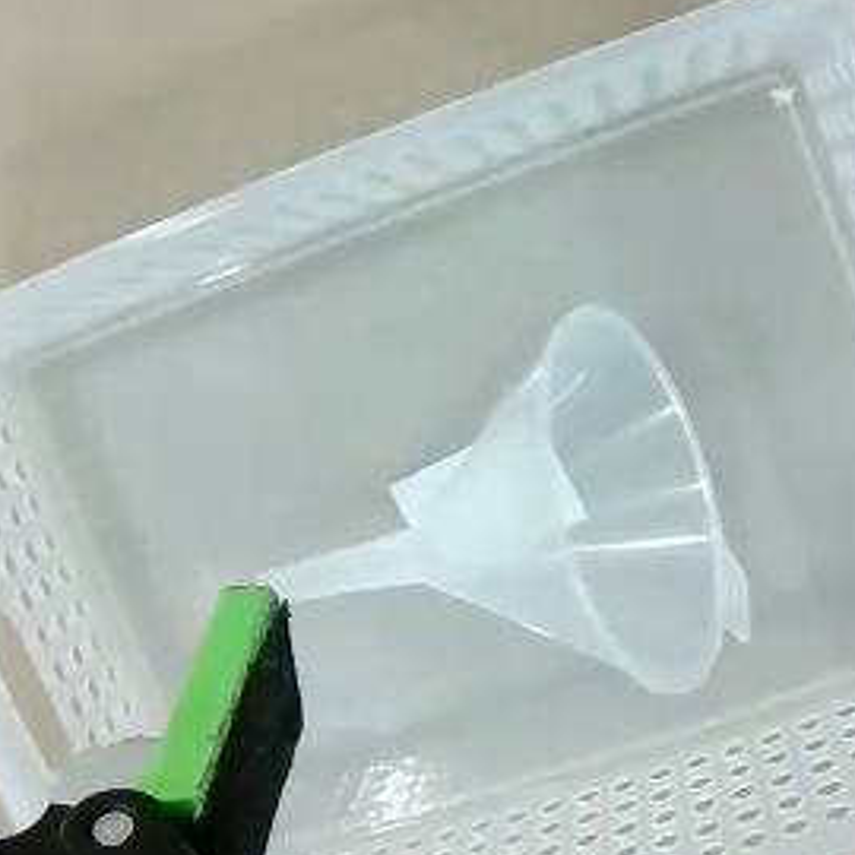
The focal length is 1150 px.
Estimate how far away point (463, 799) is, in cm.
35.2
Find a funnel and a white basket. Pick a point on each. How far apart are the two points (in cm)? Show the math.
Funnel: pixel (568, 520), depth ≈ 34.1 cm
White basket: pixel (457, 843), depth ≈ 33.6 cm
Gap across the image ≈ 11.2 cm
Depth gap = 34.1 - 33.6 = 0.5 cm
Total distance = sqrt(gap across the image^2 + depth gap^2) = sqrt(11.2^2 + 0.5^2) = 11.2 cm
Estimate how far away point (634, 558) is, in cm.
34.1
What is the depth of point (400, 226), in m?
0.33
